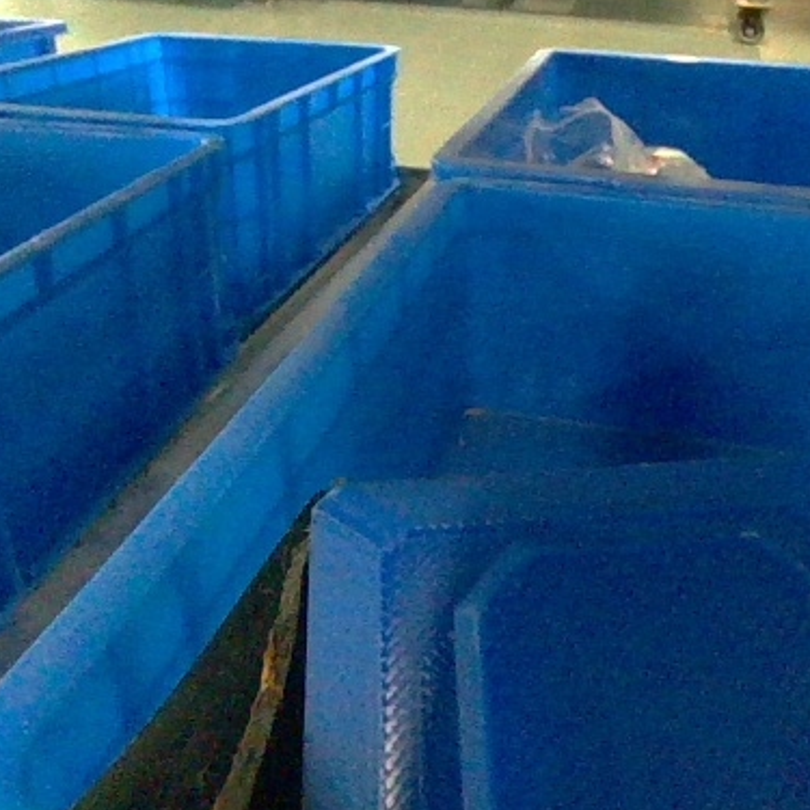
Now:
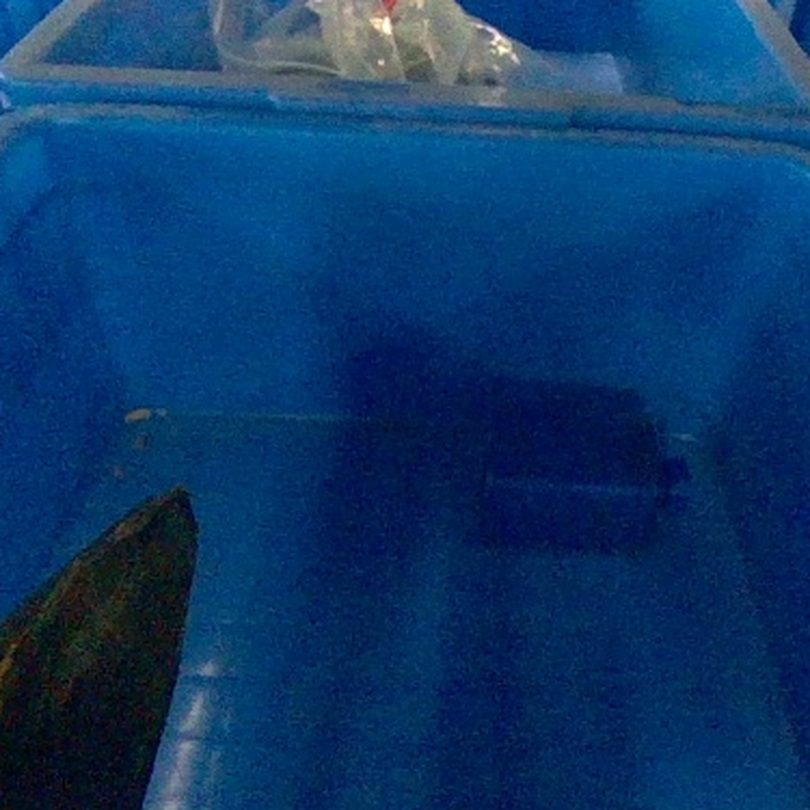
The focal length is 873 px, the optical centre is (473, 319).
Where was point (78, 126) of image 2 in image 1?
[488, 189]
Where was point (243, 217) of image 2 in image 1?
[582, 259]
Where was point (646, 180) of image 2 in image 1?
out of view
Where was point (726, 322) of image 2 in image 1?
out of view
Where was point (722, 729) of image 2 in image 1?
out of view
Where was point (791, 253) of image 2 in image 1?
out of view
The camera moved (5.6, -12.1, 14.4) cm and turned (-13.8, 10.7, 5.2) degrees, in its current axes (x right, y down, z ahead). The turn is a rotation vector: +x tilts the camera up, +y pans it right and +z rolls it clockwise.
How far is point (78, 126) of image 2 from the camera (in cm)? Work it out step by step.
Match in image 1: (488, 189)
Lens distortion: small
With the camera's turn undone = (488, 189) rotated by (13.8, -10.7, -5.2) degrees = (295, -36)
Parallax in x = 295 − 78 = 217 px
Pixels from centre = 295 − 473 = -178 px
Depth = (focal length × move right − pixels from centre × move ahead) / parallax = (873 × 5.6 − (-178) × 14.4) / 217 = (4888.8 − (-2563.2)) / 217 = 7452 / 217 = 34.3 cm
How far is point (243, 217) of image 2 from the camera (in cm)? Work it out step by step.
Match in image 1: (582, 259)
Lens distortion: small
With the camera's turn undone = (582, 259) rotated by (13.8, -10.7, -5.2) degrees = (403, 38)
Parallax in y = 38 − 217 = -179 px
Pixels from centre = 38 − 319 = -281 px
Depth = (focal length × move down − pixels from centre × move ahead) / parallax = (873 × (-12.1) − (-281) × 14.4) / (-179) = (-10563.3 − (-4046.4)) / (-179) = -6516.9 / (-179) = 36.4 cm
